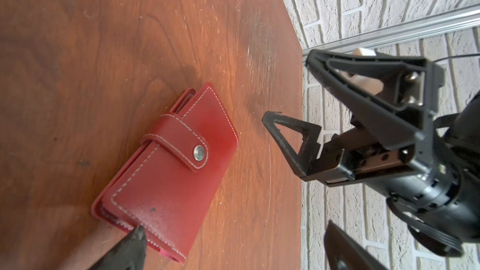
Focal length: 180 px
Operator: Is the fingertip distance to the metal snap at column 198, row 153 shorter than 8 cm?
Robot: Yes
